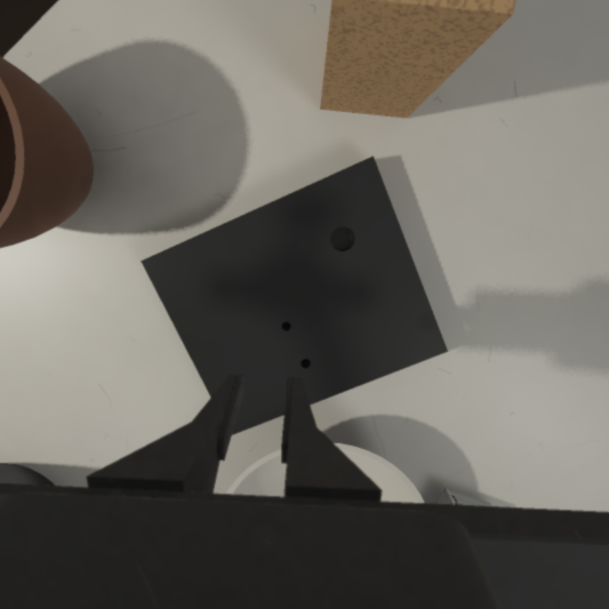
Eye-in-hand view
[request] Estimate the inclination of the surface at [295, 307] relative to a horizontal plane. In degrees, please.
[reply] around 0°
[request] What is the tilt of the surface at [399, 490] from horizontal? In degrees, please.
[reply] around 44°
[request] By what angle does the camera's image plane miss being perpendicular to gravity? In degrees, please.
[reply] around 14°
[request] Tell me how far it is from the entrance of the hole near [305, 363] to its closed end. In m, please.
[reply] around 0.008 metres
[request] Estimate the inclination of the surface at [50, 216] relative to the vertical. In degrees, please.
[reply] around 7°
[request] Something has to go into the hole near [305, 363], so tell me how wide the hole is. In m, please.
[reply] around 0.005 metres
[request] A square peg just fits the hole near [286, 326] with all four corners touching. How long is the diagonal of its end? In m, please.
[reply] around 0.005 metres
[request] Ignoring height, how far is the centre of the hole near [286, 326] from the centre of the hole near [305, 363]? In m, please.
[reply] around 0.020 metres
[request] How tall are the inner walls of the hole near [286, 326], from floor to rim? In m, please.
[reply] around 0.007 metres
